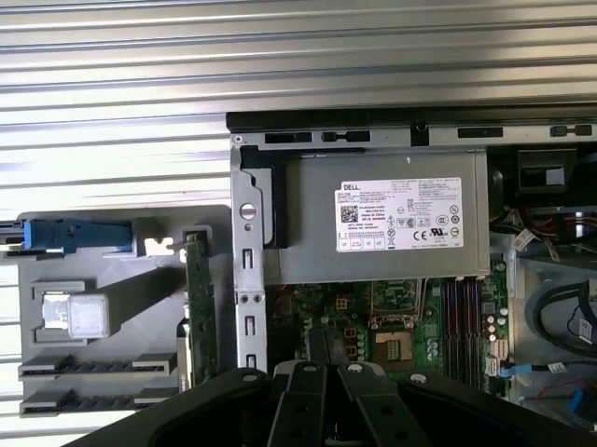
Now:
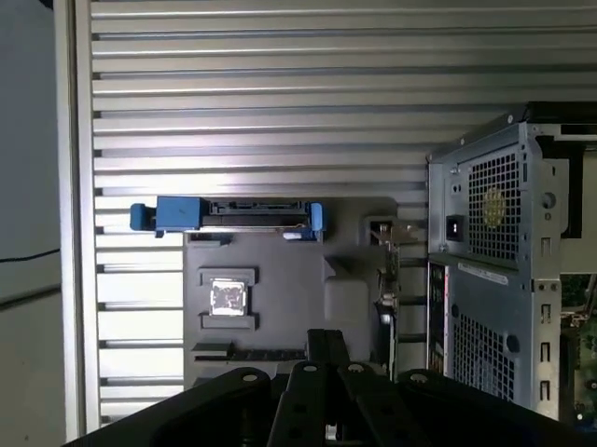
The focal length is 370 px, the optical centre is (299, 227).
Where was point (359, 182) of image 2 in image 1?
[191, 191]
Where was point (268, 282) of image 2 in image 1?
hidden
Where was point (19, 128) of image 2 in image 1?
out of view
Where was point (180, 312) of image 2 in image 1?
[20, 327]
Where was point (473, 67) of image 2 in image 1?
[302, 72]
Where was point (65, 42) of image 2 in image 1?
out of view
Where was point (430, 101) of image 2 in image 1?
[260, 107]
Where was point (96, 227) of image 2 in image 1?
out of view
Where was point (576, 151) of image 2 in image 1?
[280, 160]
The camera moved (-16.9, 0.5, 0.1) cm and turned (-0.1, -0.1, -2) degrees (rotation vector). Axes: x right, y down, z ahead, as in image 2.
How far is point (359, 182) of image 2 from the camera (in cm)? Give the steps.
Match in image 1: (191, 191)
Lens distortion: small
Without the rotation = (191, 191) rotated by (0.1, 0.1, 2) degrees = (193, 187)
Shift in x = 193 - 359 = -166 px
Pixels from centre = 193 - 299 = -106 px
Depth = (focal length * move right - pixels from centre * move ahead) / shift = (370 * (-16.9) - (-106) * 0.1) / (-166) = (-6253 - (-10.6)) / (-166) = -6242.4 / (-166) = 37.6 cm
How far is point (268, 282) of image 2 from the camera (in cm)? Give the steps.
Match in image 1: hidden, so can't triangulate
Depth by eye ≈ 36.9 cm
